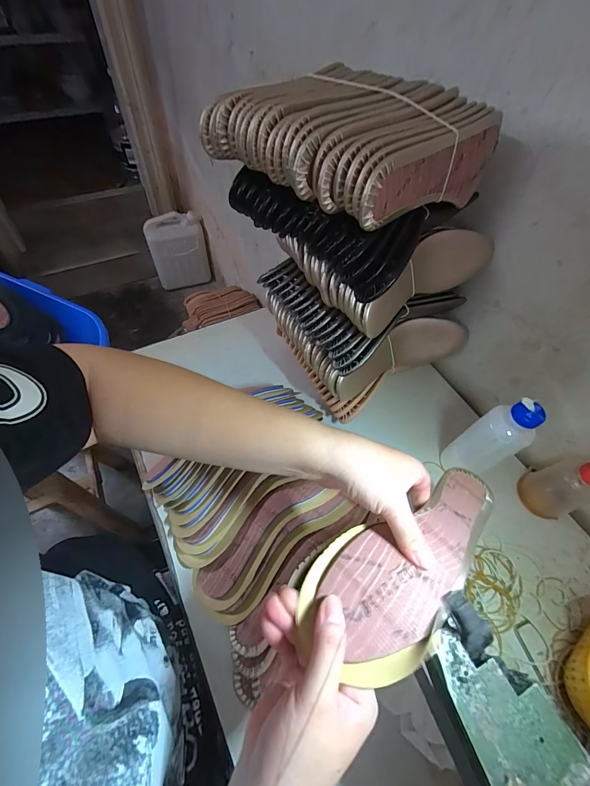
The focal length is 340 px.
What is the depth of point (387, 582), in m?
0.278
